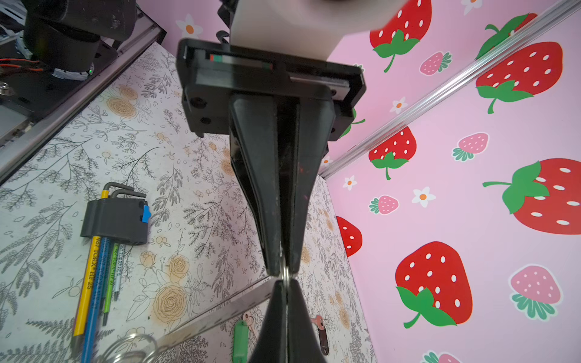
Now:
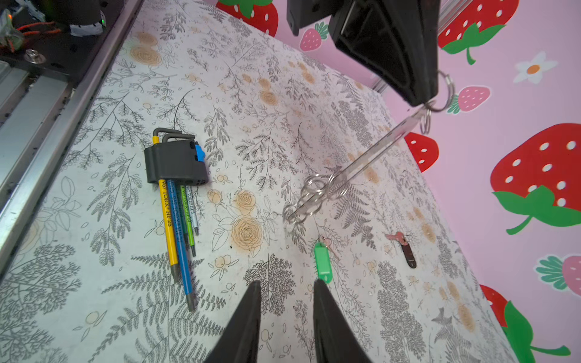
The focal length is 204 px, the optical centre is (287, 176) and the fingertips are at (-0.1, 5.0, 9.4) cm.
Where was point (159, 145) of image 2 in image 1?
[107, 201]
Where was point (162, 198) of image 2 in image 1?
[90, 256]
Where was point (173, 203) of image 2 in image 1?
[101, 263]
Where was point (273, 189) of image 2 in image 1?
[209, 258]
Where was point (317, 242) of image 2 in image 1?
[239, 320]
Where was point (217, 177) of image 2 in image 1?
[156, 238]
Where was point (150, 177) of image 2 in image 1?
[85, 231]
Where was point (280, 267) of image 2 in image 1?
[195, 345]
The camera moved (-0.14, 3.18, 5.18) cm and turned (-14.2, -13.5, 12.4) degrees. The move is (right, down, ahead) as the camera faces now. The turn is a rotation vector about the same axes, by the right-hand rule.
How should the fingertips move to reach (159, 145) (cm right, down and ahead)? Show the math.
Same point in image 1: (107, 201)
Lens distortion: small, but non-square pixels can throw off triangulation
Depth by eye ≈ 22.2 cm
Right of the camera ≈ -13.9 cm
Down from the camera ≈ -3.1 cm
Offset = (right, down, depth) − fingertips = (-13.9, -3.1, 22.2) − (-0.1, 5.0, 9.4) = (-13.8, -8.1, 12.8) cm
Is that point where the fingertips would close? no
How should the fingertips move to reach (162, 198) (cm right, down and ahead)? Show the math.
Same point in image 1: (90, 256)
Lens distortion: small, but non-square pixels can throw off triangulation
Depth by eye ≈ 20.4 cm
Right of the camera ≈ -12.5 cm
Down from the camera ≈ 2.0 cm
Offset = (right, down, depth) − fingertips = (-12.5, 2.0, 20.4) − (-0.1, 5.0, 9.4) = (-12.4, -3.0, 11.0) cm
Is that point where the fingertips would close? no
